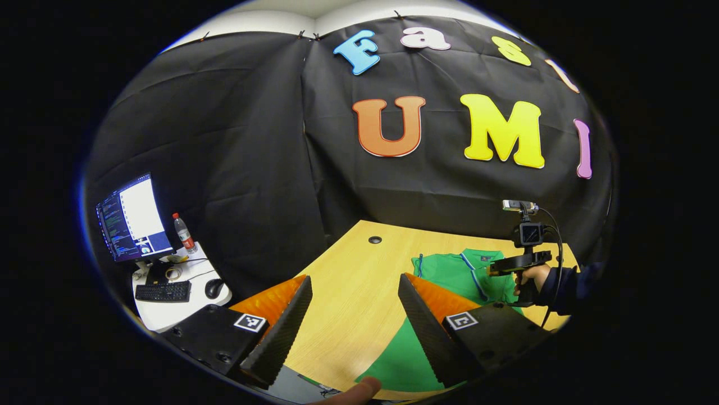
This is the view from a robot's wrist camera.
deeper of the point at (272, 256) and the point at (392, 89):
The point at (272, 256).
the point at (251, 288) camera depth:
0.776 m.
proximity winner the point at (331, 112) vs the point at (258, 120):
The point at (258, 120).
